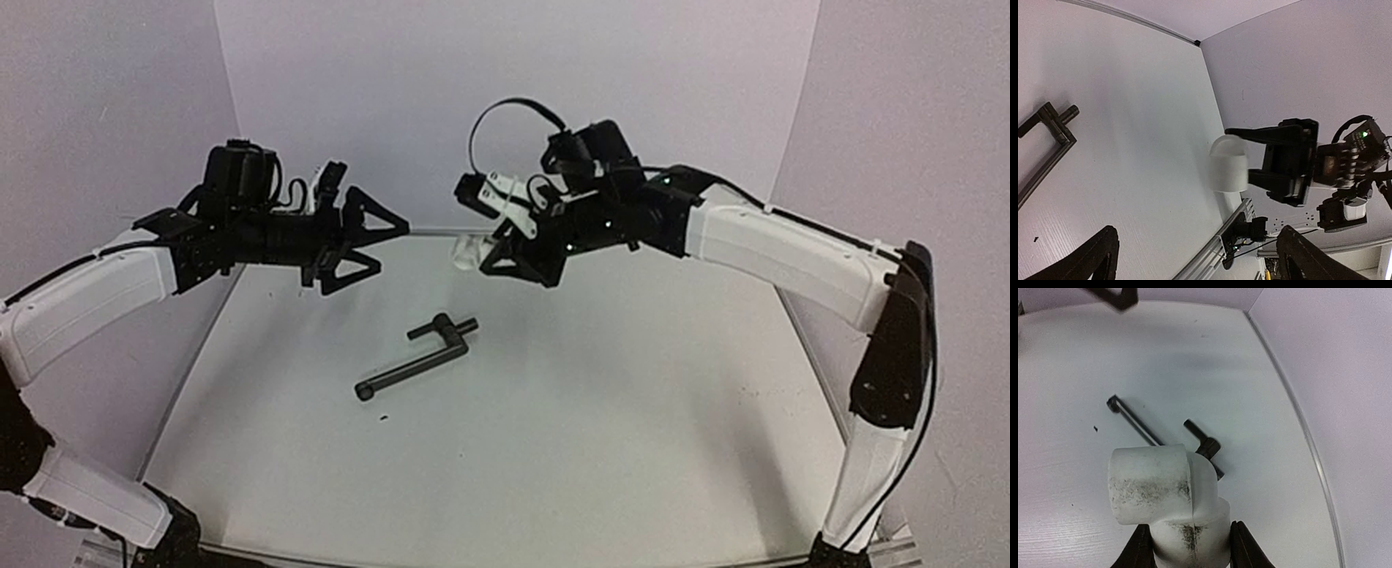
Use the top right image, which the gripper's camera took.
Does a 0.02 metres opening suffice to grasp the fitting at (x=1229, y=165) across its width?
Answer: No
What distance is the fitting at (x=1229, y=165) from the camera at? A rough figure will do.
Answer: 16 centimetres
